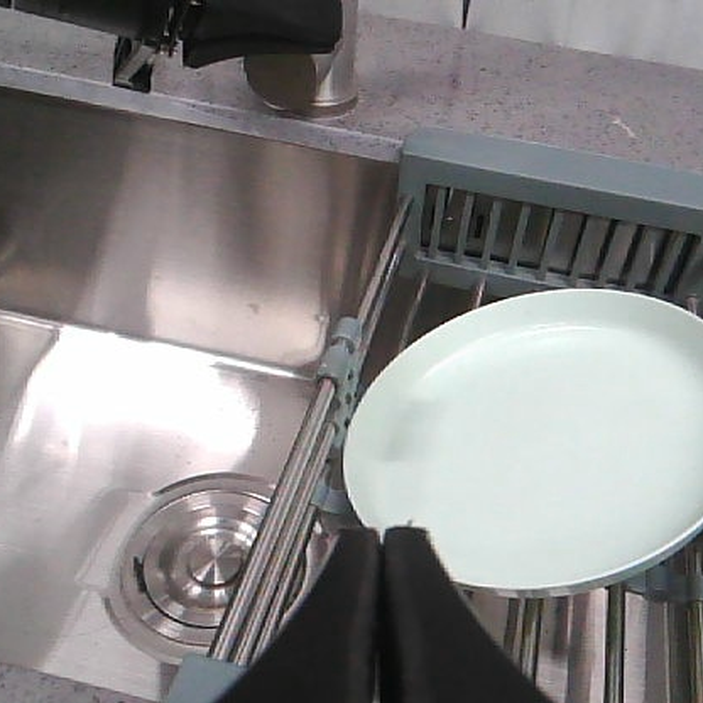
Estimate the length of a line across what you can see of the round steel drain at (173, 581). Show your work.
Physical span ≈ 12.3 cm
Opposite edges: (142, 648), (223, 475)
Apparent span = sqrt((223 - 142)^2 + (648 - 475)^2) = 191 px
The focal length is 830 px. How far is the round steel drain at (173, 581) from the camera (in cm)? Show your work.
Depth = focal length * physical span / apparent span = 830 * 12.3 / 191 = 53.5 cm
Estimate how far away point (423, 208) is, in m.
0.509
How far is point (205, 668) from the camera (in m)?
0.237
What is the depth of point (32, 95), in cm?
52.0
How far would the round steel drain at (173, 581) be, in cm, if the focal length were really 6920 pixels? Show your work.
Depth = focal length * physical span / apparent span = 6920 * 12.3 / 191 = 445.6 cm
